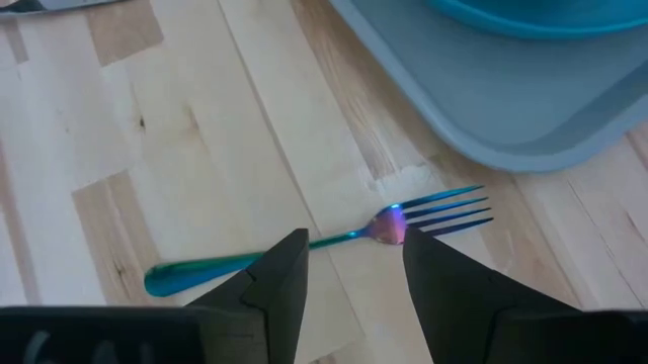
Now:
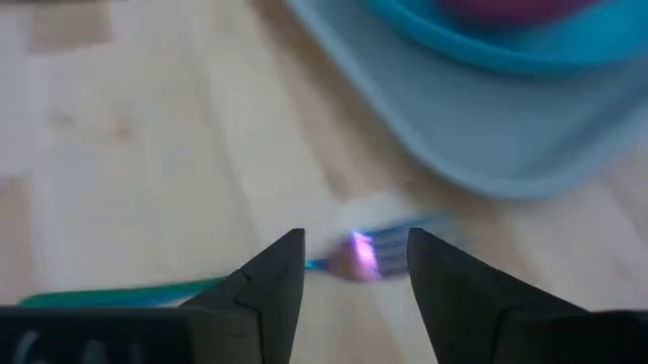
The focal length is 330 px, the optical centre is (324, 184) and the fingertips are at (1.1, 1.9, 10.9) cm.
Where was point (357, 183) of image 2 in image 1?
[389, 158]
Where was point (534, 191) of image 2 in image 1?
[550, 165]
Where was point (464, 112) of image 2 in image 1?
[490, 84]
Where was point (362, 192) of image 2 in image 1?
[395, 166]
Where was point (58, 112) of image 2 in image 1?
[133, 116]
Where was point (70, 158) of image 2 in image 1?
[152, 155]
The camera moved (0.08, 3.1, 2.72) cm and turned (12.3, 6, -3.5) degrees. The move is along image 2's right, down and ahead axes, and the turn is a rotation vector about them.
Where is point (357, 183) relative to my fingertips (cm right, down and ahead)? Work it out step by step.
Match in image 1: (389, 158)
Lens distortion: small
Corrected for the turn = (389, 158) rotated by (-12.3, -6, 3.5) degrees = (353, 232)
Shift in y = 232 - 183 = 49 px
Pixels from centre = 232 - 184 = 48 px
Depth = (focal length * move down - pixels from centre * move ahead) / shift = (330 * 3.1 - 48 * 2.72) / 49 = (1023 - 130.56) / 49 = 892.44 / 49 = 18.2 cm
Right of the camera = (x - centre x) * depth / focal length = (357 - 324) * 18.2 / 330 = 1.8 cm
Down from the camera = (y - centre y) * depth / focal length = (183 - 184) * 18.2 / 330 = -0.1 cm
Offset = (right, down, depth) - fingertips = (1.8, -0.1, 18.2) - (1.1, 1.9, 10.9) = (0.7, -2.0, 7.3) cm
Between the fingers? no
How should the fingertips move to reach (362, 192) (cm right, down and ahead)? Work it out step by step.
Match in image 1: (395, 166)
Lens distortion: small
Corrected for the turn = (395, 166) rotated by (-12.3, -6, 3.5) degrees = (359, 240)
Shift in y = 240 - 192 = 48 px
Pixels from centre = 240 - 184 = 56 px
Depth = (focal length * move down - pixels from centre * move ahead) / shift = (330 * 3.1 - 56 * 2.72) / 48 = (1023 - 152.32) / 48 = 870.68 / 48 = 18.1 cm
Right of the camera = (x - centre x) * depth / focal length = (362 - 324) * 18.1 / 330 = 2.1 cm
Down from the camera = (y - centre y) * depth / focal length = (192 - 184) * 18.1 / 330 = 0.4 cm
Offset = (right, down, depth) - fingertips = (2.1, 0.4, 18.1) - (1.1, 1.9, 10.9) = (1.0, -1.5, 7.2) cm
Between the fingers? no
